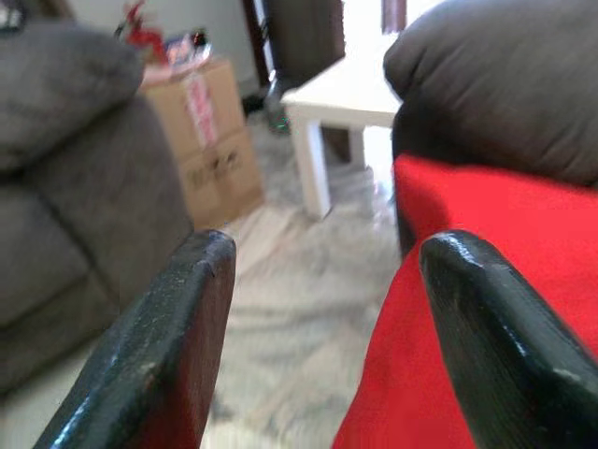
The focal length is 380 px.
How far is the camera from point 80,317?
2.334 ft

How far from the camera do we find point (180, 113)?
84.0 centimetres

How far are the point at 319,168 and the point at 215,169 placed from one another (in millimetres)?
257

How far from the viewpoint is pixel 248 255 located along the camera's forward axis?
36.56 inches

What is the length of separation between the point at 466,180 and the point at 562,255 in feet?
0.29

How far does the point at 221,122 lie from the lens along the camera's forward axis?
2.975 feet

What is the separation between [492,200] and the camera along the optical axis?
28.1 centimetres

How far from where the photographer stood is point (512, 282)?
70 millimetres

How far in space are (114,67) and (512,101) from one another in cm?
51.6

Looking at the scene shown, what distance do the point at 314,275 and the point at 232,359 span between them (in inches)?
9.94

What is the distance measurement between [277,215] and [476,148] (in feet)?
2.43

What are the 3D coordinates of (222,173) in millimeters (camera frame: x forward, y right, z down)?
(955, -195, -130)

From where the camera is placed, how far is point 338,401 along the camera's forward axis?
2.101 feet

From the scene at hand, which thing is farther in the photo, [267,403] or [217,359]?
[267,403]

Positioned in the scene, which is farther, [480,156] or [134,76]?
[134,76]

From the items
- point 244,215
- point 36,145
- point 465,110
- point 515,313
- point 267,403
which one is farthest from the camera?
point 244,215

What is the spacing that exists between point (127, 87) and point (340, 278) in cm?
54.8

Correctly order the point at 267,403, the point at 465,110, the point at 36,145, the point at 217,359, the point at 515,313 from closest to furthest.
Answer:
the point at 515,313
the point at 217,359
the point at 465,110
the point at 36,145
the point at 267,403

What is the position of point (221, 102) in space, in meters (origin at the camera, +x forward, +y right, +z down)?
(0.891, -0.185, -0.289)

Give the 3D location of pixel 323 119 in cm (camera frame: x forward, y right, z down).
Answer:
(79.1, 4.9, -22.1)

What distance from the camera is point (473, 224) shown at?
274 millimetres

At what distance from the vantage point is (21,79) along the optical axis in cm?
49.8

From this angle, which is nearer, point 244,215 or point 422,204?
point 422,204
